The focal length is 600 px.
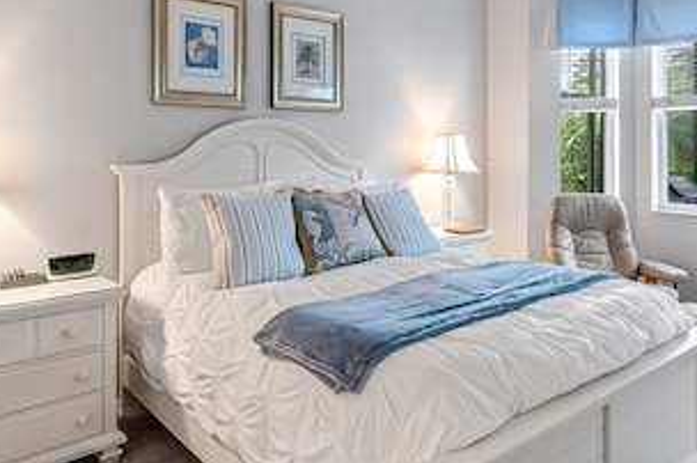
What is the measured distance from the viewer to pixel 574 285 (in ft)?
7.96

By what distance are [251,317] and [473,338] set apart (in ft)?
2.62

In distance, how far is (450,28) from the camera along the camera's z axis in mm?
4283

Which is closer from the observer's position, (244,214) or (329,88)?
(244,214)

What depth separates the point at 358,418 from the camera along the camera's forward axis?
1.68m

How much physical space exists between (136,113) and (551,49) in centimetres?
303

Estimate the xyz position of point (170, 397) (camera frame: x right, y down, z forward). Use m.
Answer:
(-0.75, 0.68, 2.69)

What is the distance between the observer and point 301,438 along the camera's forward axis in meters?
1.83

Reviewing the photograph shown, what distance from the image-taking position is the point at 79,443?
2523 mm

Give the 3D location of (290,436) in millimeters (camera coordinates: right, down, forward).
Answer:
(-171, 584, 1874)

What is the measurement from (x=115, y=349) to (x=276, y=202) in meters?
0.90

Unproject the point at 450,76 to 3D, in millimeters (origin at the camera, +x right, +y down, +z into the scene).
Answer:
(753, -1158, 4341)

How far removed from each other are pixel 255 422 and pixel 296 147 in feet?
5.97

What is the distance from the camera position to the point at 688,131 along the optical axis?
4.46 meters

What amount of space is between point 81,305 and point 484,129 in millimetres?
3247

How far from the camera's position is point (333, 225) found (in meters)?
2.86

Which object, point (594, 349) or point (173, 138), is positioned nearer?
point (594, 349)

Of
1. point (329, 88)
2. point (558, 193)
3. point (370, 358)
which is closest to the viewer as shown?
point (370, 358)

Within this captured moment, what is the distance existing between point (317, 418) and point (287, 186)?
1.57 m

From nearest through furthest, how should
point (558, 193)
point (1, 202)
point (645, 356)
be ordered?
point (645, 356)
point (1, 202)
point (558, 193)

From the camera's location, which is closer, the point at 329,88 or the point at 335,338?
the point at 335,338

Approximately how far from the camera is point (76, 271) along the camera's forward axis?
8.74 feet

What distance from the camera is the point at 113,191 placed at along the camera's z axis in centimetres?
290
